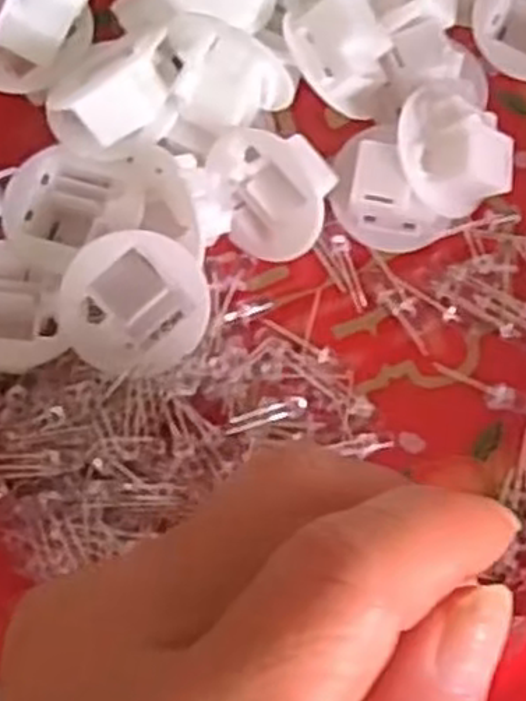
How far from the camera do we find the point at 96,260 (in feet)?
0.73

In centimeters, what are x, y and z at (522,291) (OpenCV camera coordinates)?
(6.4, -1.5, 23.6)

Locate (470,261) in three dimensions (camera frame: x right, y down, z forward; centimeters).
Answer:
(5.2, -2.2, 23.9)

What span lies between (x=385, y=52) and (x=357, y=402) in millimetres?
88

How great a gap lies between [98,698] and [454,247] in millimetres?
142

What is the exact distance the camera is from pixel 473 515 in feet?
0.52

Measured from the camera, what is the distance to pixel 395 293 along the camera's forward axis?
0.24m

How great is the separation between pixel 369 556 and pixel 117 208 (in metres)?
0.12

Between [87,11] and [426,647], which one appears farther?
[87,11]

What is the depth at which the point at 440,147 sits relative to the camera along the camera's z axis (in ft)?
0.76

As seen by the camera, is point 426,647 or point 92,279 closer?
point 426,647

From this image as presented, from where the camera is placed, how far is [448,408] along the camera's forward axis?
9.20 inches

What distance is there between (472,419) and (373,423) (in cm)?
2.4

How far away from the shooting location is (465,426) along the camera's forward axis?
232 millimetres

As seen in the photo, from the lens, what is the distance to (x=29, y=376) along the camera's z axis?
231mm

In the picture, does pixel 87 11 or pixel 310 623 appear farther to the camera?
pixel 87 11

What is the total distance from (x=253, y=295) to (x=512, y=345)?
65 millimetres

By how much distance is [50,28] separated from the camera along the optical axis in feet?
0.75

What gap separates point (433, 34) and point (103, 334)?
0.11 metres

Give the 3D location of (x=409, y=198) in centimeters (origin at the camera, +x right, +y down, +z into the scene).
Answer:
(3.6, -3.7, 23.2)

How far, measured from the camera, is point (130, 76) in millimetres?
220
